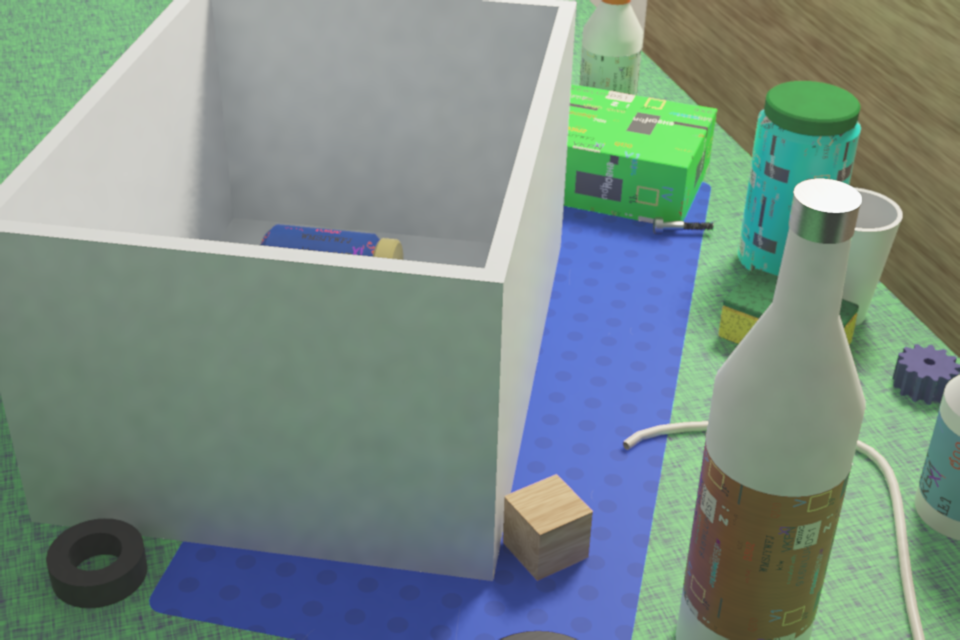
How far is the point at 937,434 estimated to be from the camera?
83.5cm

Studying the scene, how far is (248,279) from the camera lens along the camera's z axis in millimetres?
710

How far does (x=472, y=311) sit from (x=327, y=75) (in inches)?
16.99

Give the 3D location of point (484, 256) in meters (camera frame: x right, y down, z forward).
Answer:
(0.004, -0.054, 1.114)

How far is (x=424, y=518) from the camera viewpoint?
790mm

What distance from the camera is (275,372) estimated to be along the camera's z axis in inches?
29.27

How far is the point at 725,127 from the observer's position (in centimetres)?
174.0

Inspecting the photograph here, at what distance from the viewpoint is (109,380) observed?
0.77 meters

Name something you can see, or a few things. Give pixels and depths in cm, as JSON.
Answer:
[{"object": "box", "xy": [635, 154], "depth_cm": 114.6}]

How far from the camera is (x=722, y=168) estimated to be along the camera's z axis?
4.129ft

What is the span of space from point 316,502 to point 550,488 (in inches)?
5.73

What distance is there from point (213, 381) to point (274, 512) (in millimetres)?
102

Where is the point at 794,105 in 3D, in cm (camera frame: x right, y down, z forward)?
(24.5, -16.7, 102.3)

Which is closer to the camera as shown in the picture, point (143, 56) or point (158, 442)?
point (158, 442)

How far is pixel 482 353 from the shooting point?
71.3 centimetres

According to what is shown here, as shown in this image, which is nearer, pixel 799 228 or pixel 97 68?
pixel 799 228

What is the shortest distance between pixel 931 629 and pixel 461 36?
1.812 feet

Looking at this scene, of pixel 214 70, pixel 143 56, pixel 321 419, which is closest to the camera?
pixel 321 419
